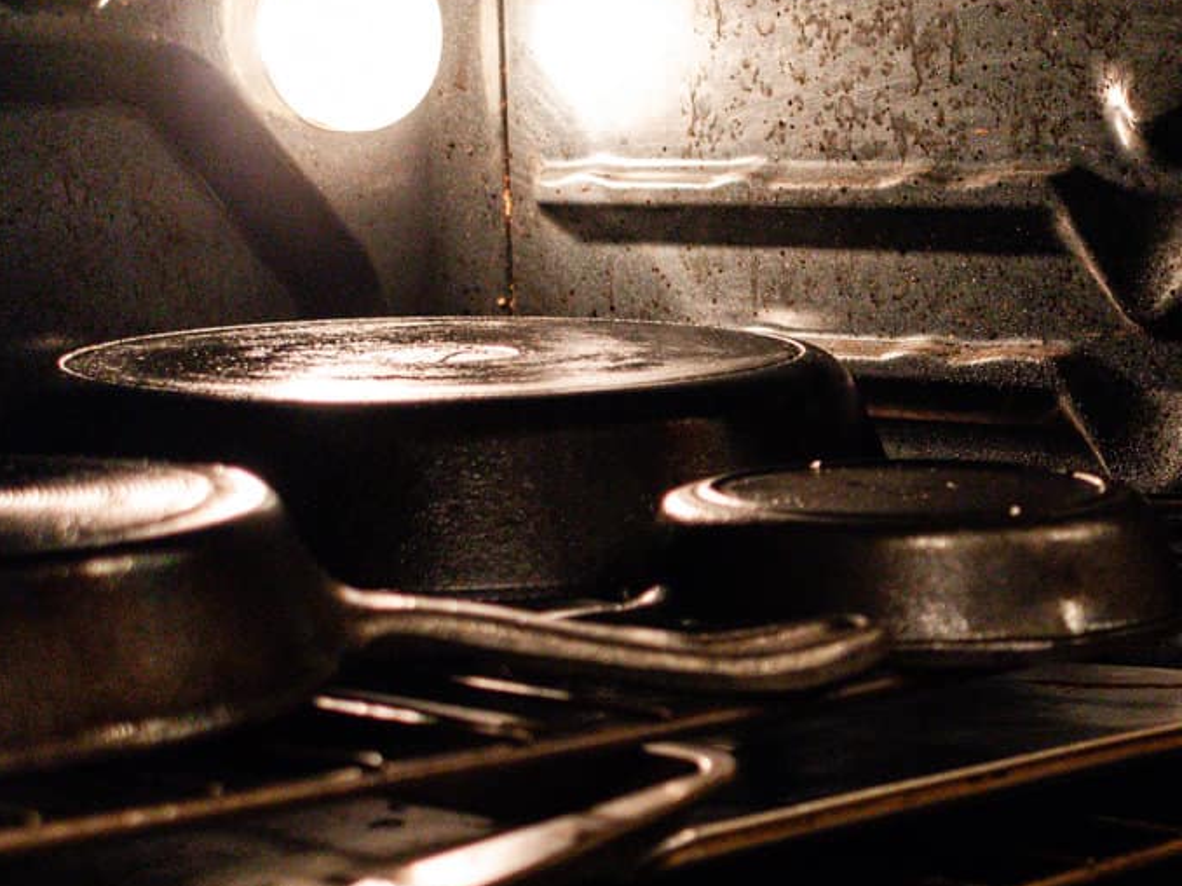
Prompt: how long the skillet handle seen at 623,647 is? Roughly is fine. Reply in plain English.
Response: About 124 mm, I think.

